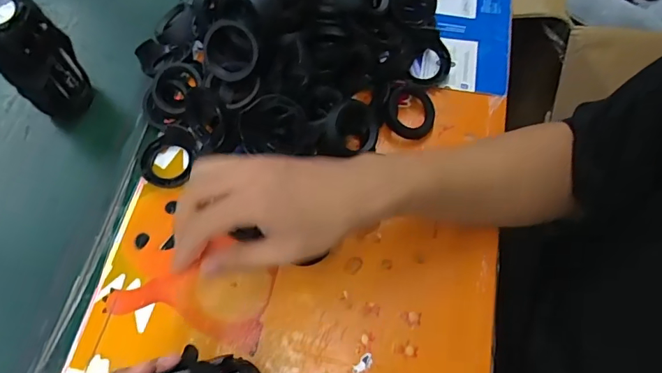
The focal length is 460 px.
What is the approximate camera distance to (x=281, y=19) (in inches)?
17.93

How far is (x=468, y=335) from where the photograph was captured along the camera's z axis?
0.43 metres

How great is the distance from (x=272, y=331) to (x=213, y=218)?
13.9 cm

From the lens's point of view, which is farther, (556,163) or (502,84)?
(502,84)

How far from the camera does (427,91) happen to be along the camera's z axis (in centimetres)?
53.4

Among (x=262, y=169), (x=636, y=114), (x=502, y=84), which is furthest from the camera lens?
(x=502, y=84)

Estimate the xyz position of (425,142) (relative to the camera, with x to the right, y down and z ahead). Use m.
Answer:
(0.104, -0.048, 0.511)

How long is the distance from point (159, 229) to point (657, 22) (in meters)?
0.85

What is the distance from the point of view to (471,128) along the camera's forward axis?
520 mm

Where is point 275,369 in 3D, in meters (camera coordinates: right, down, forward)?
(-0.049, 0.163, 0.414)

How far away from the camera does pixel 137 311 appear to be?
0.43 meters

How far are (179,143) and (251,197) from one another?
20.6 cm

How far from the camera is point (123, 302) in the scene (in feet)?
1.44

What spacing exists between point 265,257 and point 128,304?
0.566 ft

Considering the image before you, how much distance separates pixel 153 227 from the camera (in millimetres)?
471

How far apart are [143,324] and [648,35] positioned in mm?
736

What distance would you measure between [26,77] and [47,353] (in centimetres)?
26.9

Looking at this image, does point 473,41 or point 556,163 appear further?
point 473,41

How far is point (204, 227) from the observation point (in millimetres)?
348

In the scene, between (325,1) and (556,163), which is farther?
(325,1)

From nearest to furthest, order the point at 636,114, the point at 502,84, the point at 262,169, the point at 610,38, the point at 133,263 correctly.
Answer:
the point at 262,169
the point at 636,114
the point at 133,263
the point at 502,84
the point at 610,38

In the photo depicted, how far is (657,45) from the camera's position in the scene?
0.64m

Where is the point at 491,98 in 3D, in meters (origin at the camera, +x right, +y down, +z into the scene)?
(0.182, -0.100, 0.528)
